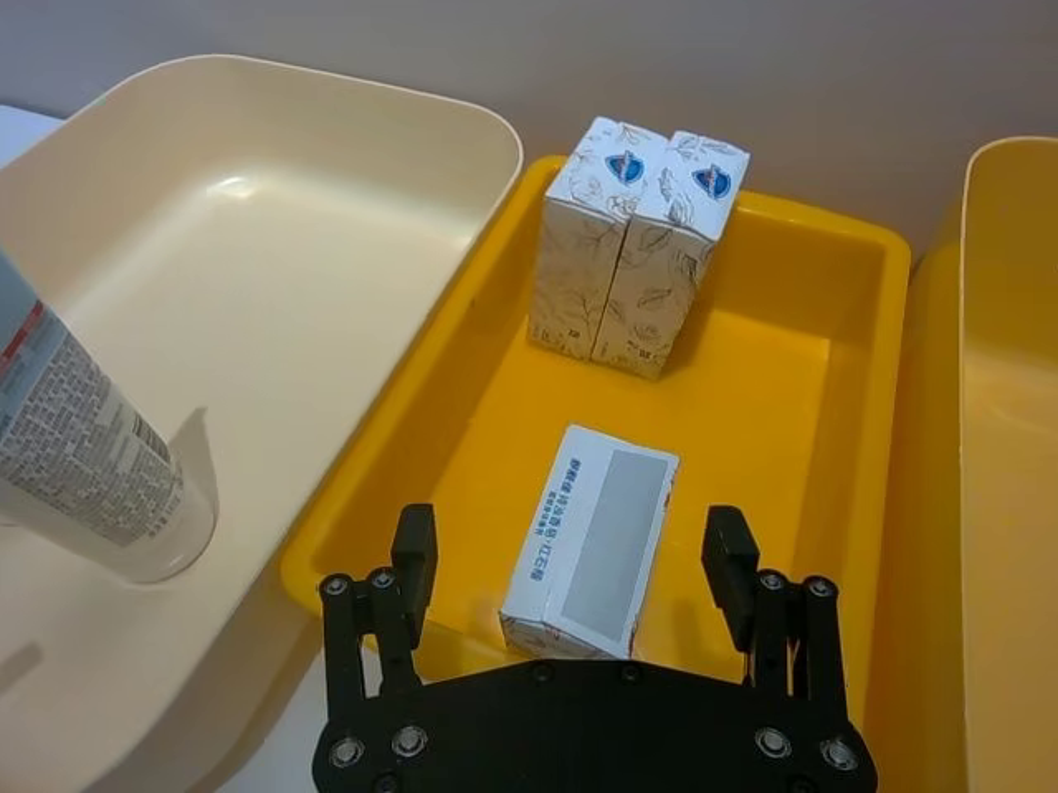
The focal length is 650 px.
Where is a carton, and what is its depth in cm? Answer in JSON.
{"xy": [681, 213], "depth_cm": 24.9}
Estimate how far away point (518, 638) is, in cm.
17.7
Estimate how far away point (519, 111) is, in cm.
34.1
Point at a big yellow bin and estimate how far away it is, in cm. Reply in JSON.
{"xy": [769, 403], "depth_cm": 32.2}
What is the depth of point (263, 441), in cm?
31.9
